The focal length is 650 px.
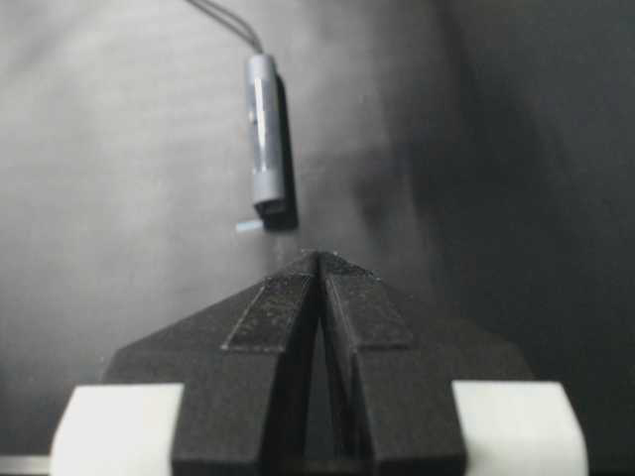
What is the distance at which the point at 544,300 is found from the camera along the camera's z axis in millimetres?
373

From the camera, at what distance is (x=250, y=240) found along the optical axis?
41.8 cm

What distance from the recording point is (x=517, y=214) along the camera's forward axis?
403 millimetres

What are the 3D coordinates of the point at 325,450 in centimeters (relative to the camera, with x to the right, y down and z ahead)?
(0.7, 11.1, 35.2)

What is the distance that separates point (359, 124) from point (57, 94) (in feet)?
0.793

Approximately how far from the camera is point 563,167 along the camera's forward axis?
1.366ft

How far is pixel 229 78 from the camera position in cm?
48.9

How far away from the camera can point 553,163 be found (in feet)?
1.375

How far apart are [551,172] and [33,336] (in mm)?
345

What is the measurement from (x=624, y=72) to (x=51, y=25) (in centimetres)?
45.5

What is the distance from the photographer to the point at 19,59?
1.740ft

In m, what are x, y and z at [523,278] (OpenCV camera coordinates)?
(0.124, 0.018, 0.382)

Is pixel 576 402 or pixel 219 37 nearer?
pixel 576 402

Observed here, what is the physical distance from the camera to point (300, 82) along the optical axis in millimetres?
478

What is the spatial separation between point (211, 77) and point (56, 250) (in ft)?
0.567

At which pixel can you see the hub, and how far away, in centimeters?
[266,135], 43.3 centimeters

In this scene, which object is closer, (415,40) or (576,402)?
(576,402)

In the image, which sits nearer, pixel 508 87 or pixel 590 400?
pixel 590 400
